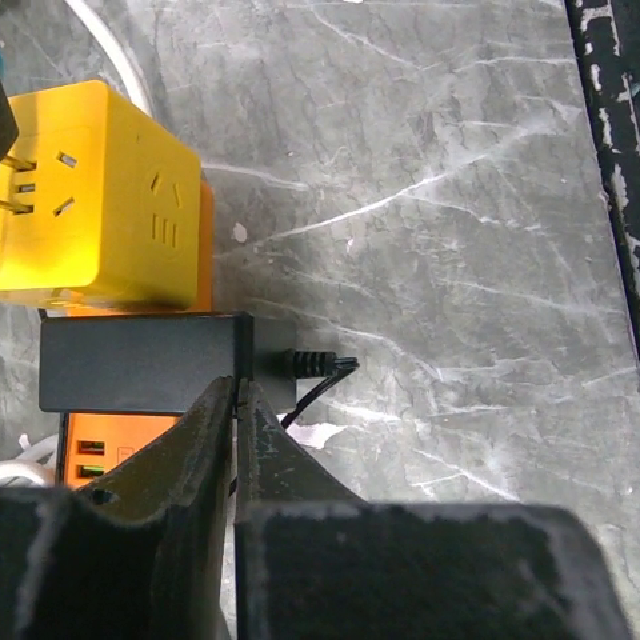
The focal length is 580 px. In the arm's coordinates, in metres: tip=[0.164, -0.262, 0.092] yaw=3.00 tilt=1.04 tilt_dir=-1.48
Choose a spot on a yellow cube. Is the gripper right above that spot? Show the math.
Yellow cube: at (92, 239)
Going straight down, the gripper lands at: (315, 390)
Error right in the picture ≈ -0.038 m
Error up in the picture ≈ 0.040 m
Picture right, in the arm's axes = (cos(yaw), sin(yaw)) = (cos(3.00), sin(3.00)) = (-0.990, 0.141)
Picture up, in the arm's axes = (-sin(yaw), cos(yaw)) = (-0.141, -0.990)
Move = error right * picture right + error up * picture up = -0.038 * (-0.990, 0.141) + 0.040 * (-0.141, -0.990) = (0.032, -0.045) m
Target = tip + move = (0.164, -0.262) + (0.032, -0.045) = (0.196, -0.307) m
Length of the move = sqrt(0.032^2 + (-0.045)^2) = 0.055 m
Lined up (within 0.02 m)? 0.055 >= 0.02, so no
